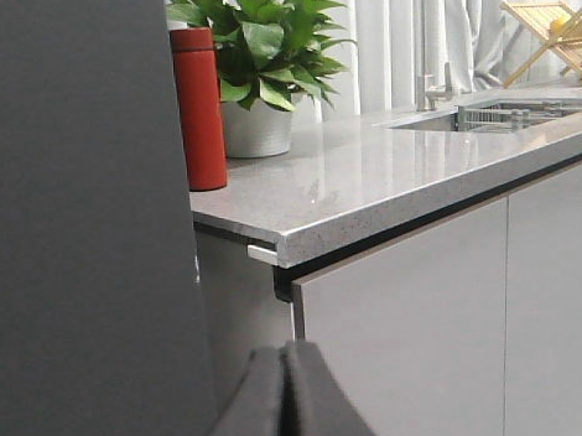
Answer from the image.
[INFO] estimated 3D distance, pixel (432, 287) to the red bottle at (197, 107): 17.5 inches
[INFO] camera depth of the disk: disk not found
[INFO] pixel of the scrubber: not found
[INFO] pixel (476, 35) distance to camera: 86.2 inches
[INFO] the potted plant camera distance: 41.2 inches
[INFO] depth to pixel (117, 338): 19.9 inches
